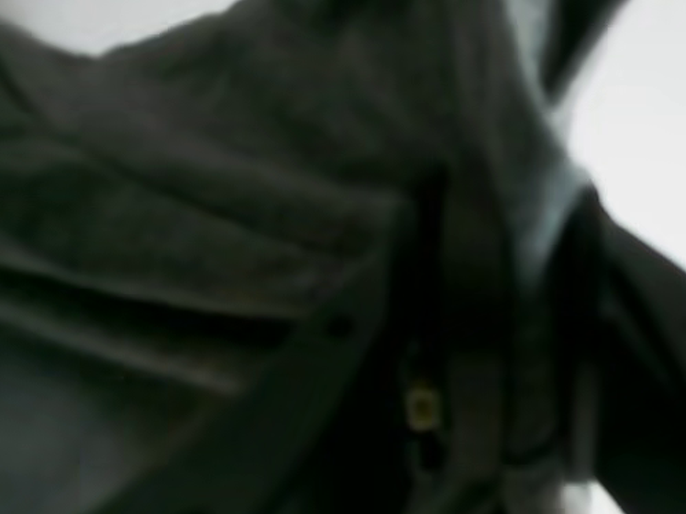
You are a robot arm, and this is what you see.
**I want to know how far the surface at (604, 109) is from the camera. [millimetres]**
I'd estimate 380 mm.

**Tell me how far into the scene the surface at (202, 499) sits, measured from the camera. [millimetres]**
I'd say 65 mm.

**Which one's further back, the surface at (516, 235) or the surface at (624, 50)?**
That's the surface at (624, 50).

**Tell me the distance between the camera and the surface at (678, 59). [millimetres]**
Roughly 402 mm.

